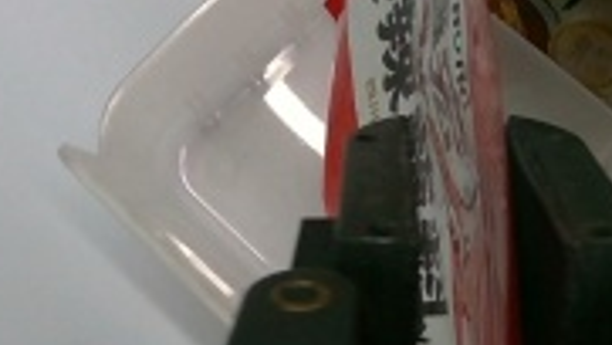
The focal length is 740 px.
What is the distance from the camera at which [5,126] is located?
30.0 centimetres

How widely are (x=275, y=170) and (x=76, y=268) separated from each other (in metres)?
0.08

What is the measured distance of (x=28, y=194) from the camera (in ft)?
0.96

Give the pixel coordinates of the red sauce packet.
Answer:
(441,45)

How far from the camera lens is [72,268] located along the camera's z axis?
0.28 metres

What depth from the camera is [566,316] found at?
7.2 centimetres

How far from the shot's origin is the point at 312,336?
2.64 inches

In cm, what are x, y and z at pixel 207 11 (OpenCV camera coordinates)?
(-3.3, -5.6, 25.7)

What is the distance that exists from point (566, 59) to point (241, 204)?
13.0cm

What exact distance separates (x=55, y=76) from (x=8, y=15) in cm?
3.5

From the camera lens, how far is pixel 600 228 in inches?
2.90

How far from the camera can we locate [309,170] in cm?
28.4

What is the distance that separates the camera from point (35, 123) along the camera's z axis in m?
0.30

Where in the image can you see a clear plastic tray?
(187, 147)

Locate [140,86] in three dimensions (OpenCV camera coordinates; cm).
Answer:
(-5.5, -3.0, 25.5)

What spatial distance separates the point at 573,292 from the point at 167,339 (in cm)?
22.4
